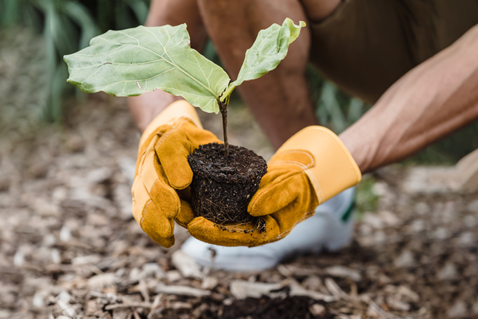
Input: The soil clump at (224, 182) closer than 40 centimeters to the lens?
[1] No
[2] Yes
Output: 1
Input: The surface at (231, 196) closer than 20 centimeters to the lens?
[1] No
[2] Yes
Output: 1
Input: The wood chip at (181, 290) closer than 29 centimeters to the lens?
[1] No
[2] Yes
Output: 1
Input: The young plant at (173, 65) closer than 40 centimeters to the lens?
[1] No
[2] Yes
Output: 1
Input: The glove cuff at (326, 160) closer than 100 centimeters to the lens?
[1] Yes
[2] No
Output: 1
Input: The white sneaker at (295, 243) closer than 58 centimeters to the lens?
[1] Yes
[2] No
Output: 2
